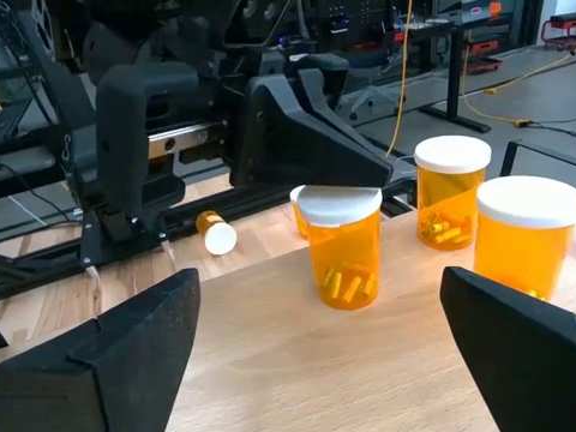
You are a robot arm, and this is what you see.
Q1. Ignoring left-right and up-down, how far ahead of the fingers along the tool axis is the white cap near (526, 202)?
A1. 80 mm.

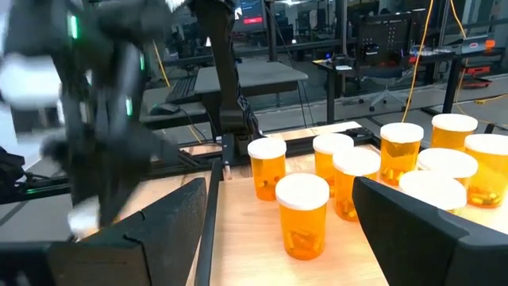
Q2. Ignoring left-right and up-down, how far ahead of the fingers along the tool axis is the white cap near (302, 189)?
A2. 96 mm.

